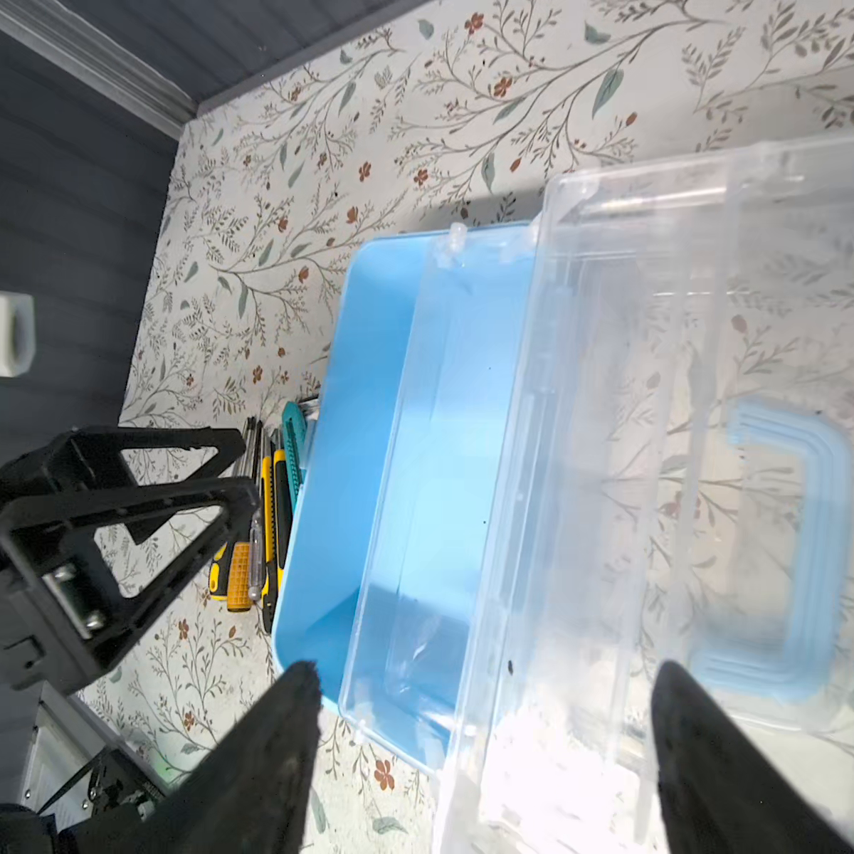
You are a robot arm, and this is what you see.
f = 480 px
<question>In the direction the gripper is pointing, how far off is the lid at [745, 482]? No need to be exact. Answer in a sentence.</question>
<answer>The remaining forward travel before the fingers are even with the lid at [745, 482] is 14 centimetres.</answer>
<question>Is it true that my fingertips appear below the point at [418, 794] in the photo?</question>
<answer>No.</answer>
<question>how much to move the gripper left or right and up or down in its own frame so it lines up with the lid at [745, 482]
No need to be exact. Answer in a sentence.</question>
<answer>To center the lid at [745, 482] on the tool axis, the gripper moves 14 centimetres to the right and 5 centimetres down.</answer>
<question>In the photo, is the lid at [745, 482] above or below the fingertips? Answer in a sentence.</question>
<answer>In the photo, the lid at [745, 482] is above the fingertips.</answer>
